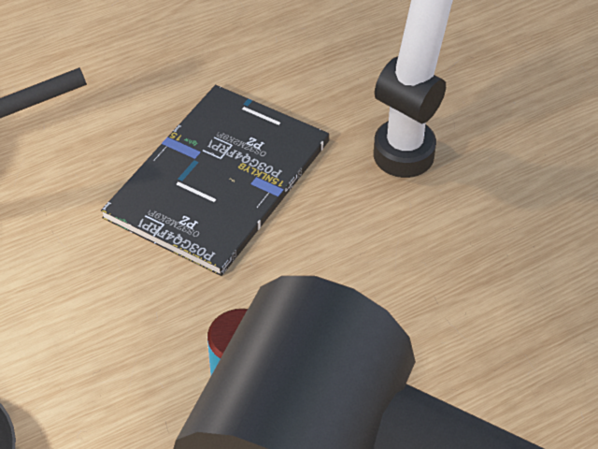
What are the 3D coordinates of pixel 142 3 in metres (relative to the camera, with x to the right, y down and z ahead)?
(-0.217, -0.307, 1.727)

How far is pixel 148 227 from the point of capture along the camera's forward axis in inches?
57.16

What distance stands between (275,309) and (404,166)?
0.885 meters

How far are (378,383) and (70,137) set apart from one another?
3.328 feet

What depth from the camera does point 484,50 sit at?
5.475 feet

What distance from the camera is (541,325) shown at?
138.2cm

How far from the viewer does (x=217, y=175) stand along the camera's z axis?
150.4 centimetres

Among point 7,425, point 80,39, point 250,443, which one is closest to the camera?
point 250,443

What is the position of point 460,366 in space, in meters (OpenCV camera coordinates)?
(0.175, 0.153, 1.348)

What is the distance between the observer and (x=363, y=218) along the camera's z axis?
1481 mm

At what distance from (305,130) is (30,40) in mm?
411

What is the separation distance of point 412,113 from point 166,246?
323 mm

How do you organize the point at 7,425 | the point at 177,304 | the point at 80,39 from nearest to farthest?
the point at 7,425, the point at 177,304, the point at 80,39

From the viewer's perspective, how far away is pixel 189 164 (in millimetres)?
1516

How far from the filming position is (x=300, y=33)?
168.9 centimetres

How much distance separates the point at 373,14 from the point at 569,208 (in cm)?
41.3

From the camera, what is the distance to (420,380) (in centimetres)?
133.7

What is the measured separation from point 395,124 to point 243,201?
20.2cm

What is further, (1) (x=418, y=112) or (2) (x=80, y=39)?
(2) (x=80, y=39)

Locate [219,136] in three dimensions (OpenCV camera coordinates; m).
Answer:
(-0.099, -0.110, 1.546)

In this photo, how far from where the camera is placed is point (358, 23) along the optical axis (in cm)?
170.2

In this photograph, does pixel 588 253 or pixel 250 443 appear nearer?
pixel 250 443
